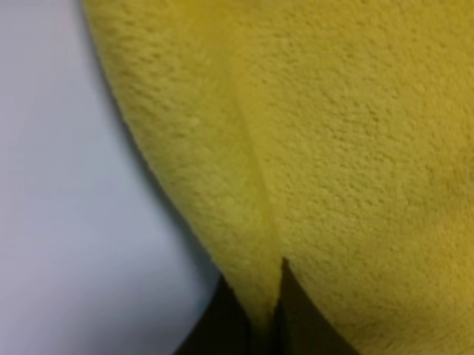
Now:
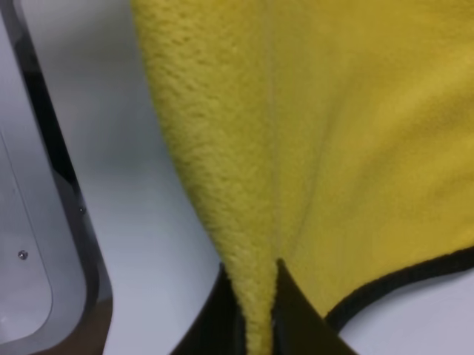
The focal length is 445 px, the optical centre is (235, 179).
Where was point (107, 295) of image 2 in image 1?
out of view
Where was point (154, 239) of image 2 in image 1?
out of view
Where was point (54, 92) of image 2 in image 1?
out of view
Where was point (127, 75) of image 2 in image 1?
out of view
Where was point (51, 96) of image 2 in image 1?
out of view
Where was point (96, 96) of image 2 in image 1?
out of view
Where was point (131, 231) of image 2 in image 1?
out of view
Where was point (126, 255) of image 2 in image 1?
out of view
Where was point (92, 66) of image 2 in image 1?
out of view
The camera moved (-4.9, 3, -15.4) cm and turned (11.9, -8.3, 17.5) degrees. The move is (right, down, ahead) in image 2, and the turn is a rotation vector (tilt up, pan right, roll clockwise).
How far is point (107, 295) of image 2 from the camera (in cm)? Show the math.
Same point in image 1: out of view, so can't triangulate
Estimated depth ~ 26.7 cm
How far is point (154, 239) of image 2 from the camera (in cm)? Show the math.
Same point in image 1: out of view, so can't triangulate
Estimated depth ~ 26.6 cm
